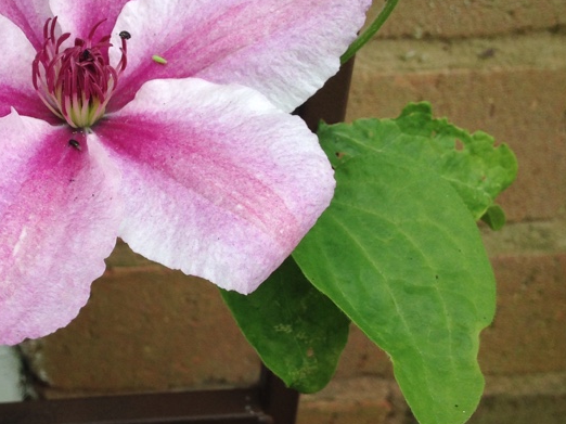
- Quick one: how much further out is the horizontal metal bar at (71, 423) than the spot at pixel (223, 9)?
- by 184mm
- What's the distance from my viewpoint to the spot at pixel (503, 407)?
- 649mm from the camera.
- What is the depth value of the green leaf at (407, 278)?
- 351mm or so.
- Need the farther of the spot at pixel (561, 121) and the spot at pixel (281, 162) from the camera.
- The spot at pixel (561, 121) is further.
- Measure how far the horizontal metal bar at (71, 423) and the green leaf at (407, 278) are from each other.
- That's roughly 197mm.
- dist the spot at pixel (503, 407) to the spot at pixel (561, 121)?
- The distance is about 156mm.
